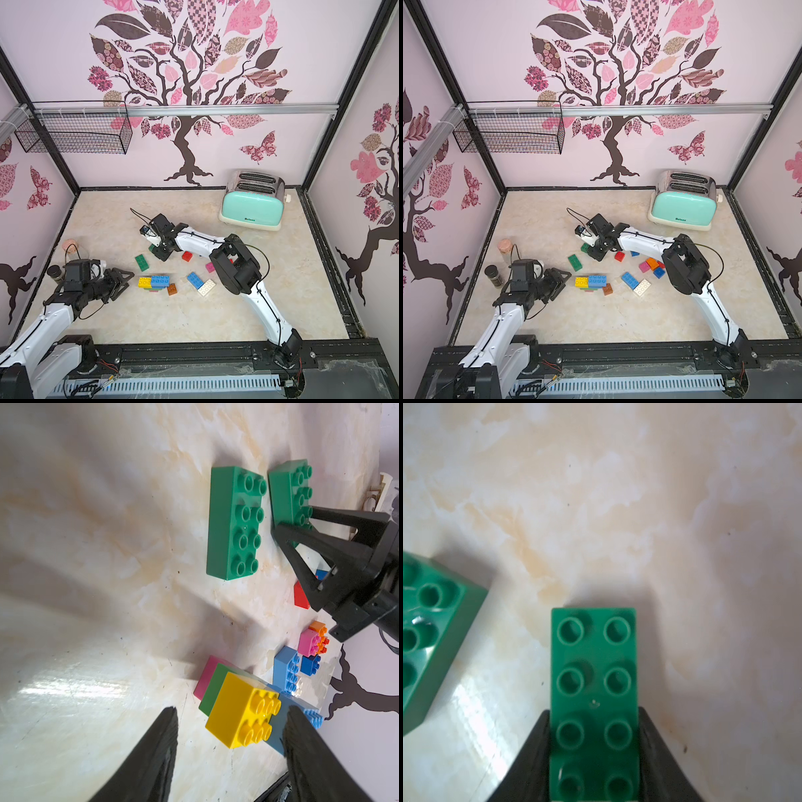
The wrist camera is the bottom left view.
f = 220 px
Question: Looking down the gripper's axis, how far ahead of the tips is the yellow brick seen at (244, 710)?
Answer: Ignoring sideways offset, the yellow brick seen at (244, 710) is ahead of the fingertips along the gripper's pointing direction by 18 millimeters.

